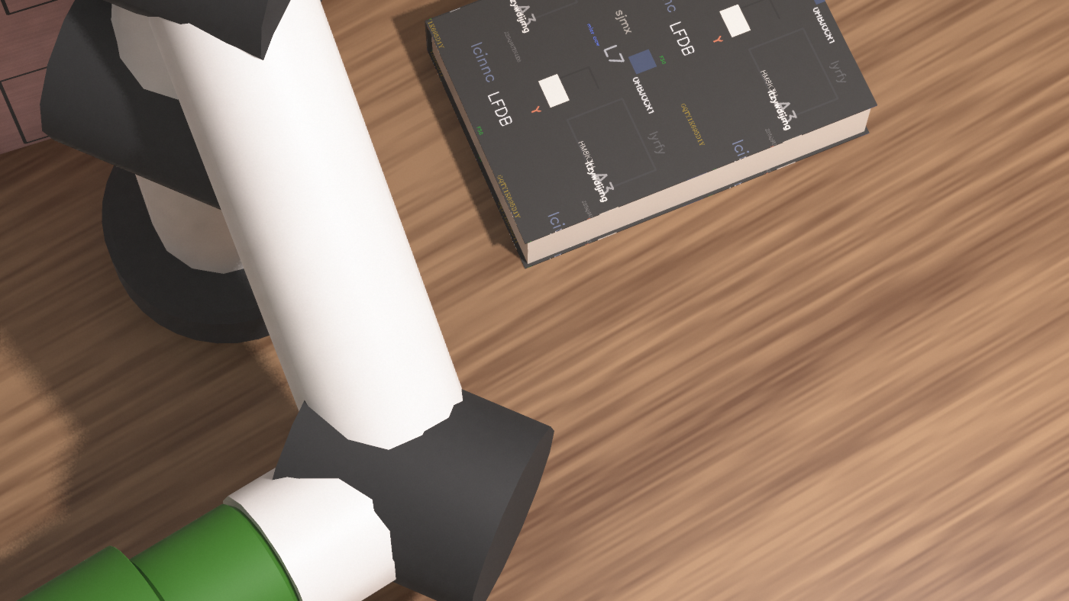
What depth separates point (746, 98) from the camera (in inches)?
52.05

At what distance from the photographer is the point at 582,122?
1.318m

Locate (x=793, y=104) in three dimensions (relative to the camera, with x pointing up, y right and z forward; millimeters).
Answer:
(90, 120, 1321)

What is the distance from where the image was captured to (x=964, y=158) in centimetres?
134.9

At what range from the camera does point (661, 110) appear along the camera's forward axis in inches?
51.97

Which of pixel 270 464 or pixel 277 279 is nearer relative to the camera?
pixel 277 279

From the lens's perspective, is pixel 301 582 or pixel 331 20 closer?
pixel 301 582

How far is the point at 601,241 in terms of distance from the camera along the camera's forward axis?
1335 millimetres

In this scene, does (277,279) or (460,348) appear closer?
(277,279)

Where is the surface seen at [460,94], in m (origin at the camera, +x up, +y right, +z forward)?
(0.095, -0.034, 1.322)

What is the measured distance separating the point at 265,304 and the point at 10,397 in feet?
0.740

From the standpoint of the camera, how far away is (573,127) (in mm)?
1317

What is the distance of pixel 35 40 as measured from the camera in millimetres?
1253

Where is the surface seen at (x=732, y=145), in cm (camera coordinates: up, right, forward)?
(7.1, 9.1, 131.4)

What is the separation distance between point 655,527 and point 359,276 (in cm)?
24.0

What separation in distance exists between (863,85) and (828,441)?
0.545 feet

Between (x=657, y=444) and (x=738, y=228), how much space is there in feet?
0.369

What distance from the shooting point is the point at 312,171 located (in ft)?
3.612

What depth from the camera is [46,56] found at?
1.271 m

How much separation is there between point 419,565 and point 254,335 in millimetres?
208

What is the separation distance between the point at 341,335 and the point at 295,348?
0.022 meters
